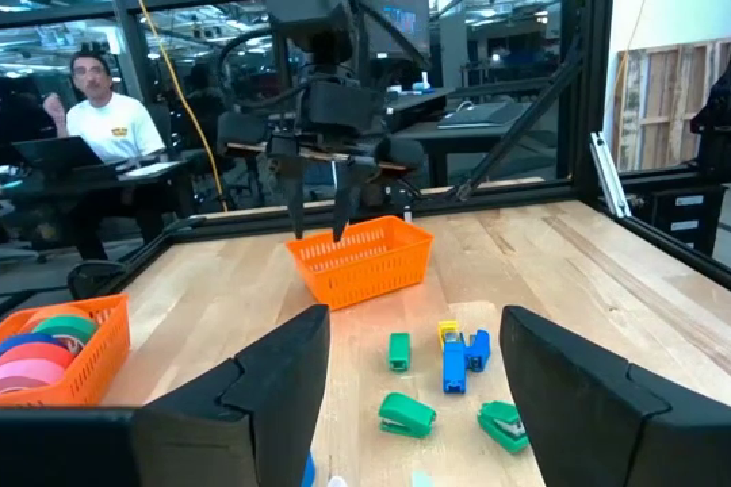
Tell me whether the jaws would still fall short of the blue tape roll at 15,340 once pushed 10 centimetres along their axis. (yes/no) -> yes
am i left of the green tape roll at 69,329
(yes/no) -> no
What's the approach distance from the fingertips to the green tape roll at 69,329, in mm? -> 256 millimetres
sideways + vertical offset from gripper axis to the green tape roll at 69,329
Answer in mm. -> left 293 millimetres, down 153 millimetres
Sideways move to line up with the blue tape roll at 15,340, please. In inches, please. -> left 12.7 inches
